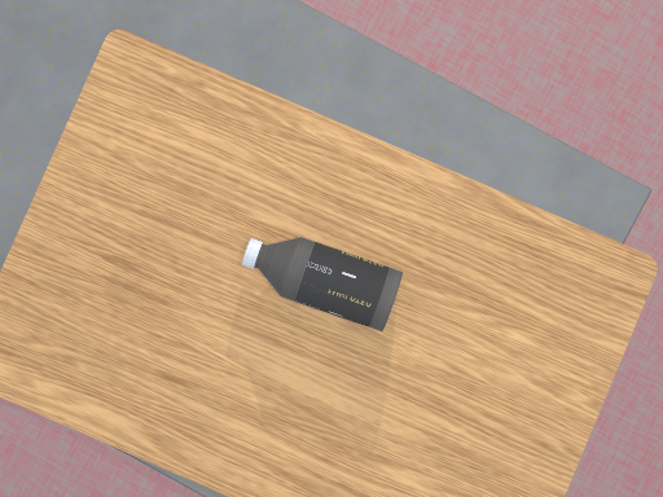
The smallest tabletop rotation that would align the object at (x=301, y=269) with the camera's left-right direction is 19°.
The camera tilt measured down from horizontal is 87°.
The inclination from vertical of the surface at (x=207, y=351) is 90°.
